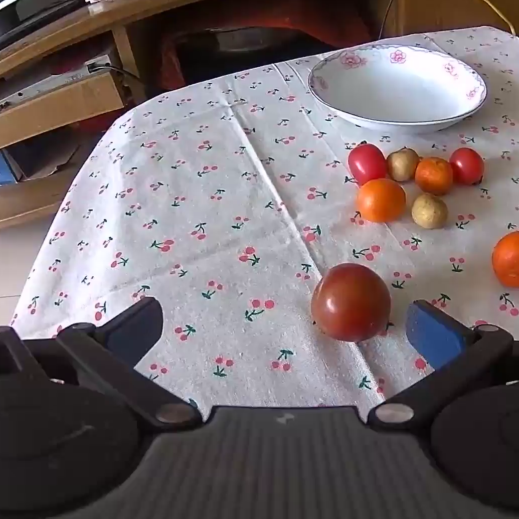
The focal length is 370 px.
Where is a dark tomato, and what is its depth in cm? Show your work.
Pixel: (352, 301)
Opposite edges: (346, 341), (356, 263)
Size in pixels = √((356 - 346)² + (341 - 263)²) = 79 px
True size ≈ 4.1 cm
Depth = focal length × true size / size in pixels = 370 × 4.1 / 79 = 19.2 cm
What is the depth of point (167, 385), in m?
0.190
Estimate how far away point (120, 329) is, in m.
0.104
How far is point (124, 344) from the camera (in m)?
0.104
